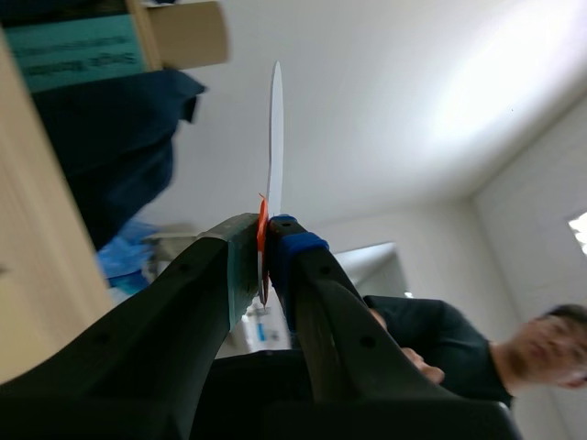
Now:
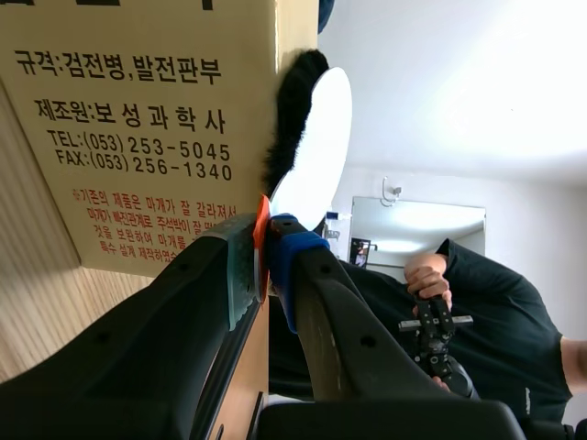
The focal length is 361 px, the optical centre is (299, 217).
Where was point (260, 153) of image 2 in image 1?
out of view
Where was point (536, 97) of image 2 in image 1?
[396, 144]
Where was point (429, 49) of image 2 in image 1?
[293, 131]
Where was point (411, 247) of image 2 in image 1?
hidden
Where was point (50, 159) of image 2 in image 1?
out of view
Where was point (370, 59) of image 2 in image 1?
[243, 150]
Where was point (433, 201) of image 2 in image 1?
[347, 248]
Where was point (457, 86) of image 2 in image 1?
[329, 152]
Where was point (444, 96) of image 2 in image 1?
[321, 162]
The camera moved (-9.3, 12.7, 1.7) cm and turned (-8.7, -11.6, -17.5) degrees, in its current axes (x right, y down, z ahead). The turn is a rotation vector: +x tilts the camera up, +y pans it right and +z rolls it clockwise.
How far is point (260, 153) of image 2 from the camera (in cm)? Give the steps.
Same point in image 1: out of view, so can't triangulate
Estimated depth ≈ 12.4 cm
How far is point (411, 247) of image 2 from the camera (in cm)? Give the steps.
Same point in image 1: hidden, so can't triangulate
Estimated depth ≈ 285.5 cm
